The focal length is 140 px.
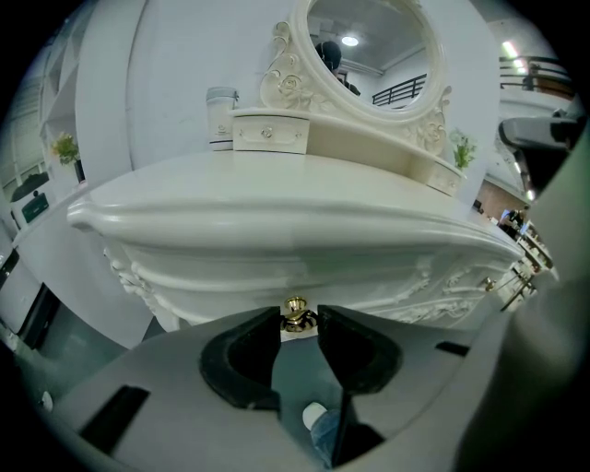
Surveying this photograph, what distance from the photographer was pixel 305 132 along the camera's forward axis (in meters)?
0.267

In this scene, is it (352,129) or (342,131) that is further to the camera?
(342,131)

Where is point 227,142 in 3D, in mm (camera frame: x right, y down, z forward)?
(-187, -255, 310)

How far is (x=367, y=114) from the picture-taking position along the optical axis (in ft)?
1.005

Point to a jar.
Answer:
[218, 114]

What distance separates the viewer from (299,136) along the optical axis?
0.890 ft

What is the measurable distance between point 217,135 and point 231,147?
55mm

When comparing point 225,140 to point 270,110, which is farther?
point 225,140

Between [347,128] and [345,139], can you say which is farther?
[345,139]

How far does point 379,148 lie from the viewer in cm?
34.8

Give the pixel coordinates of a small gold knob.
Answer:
(296, 315)

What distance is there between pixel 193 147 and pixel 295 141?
1.303 feet

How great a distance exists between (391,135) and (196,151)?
24.00 inches

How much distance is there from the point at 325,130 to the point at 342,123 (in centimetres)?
7.6

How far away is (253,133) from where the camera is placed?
0.838 ft

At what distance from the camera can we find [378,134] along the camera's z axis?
26.2 cm

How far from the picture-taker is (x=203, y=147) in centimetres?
38.1

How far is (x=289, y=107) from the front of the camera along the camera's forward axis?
22.9 cm

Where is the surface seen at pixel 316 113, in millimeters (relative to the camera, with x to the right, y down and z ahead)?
(43, -262, 237)
